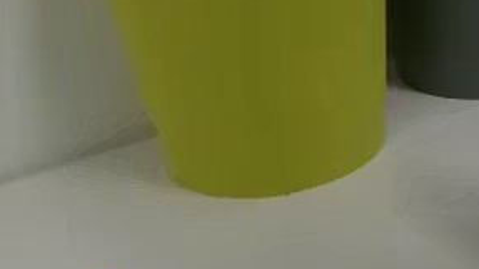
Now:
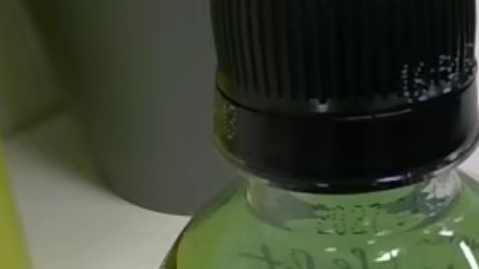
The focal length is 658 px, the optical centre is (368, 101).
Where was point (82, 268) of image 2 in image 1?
[412, 117]
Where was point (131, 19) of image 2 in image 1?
out of view
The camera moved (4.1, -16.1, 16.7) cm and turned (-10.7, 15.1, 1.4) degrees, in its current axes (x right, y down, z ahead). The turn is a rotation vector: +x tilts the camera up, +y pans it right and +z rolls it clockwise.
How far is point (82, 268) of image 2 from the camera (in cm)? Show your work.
Same point in image 1: (412, 117)
Lens distortion: small
Without the rotation = (412, 117) rotated by (10.7, -15.1, -1.4) degrees = (235, -7)
Disparity in y = -7 - 268 = -275 px
Pixels from centre = -7 - 101 = -108 px
Depth = (focal length * move down - pixels from centre * move ahead) / disparity = (658 * (-16.1) - (-108) * 16.7) / (-275) = (-10593.8 - (-1803.6)) / (-275) = -8790.2 / (-275) = 32.0 cm
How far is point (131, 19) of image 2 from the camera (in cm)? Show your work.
Same point in image 1: out of view, so can't triangulate
Depth ~ 27.4 cm
